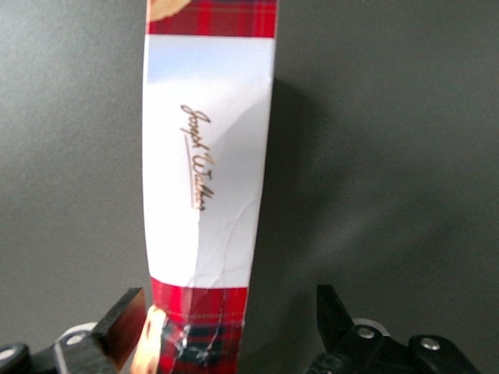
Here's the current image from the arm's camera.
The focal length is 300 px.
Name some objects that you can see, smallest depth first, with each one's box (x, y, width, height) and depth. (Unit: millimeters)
red plaid cookie box: [147, 0, 130, 38]; 88 mm
red plaid cookie box: [152, 278, 95, 96]; 99 mm

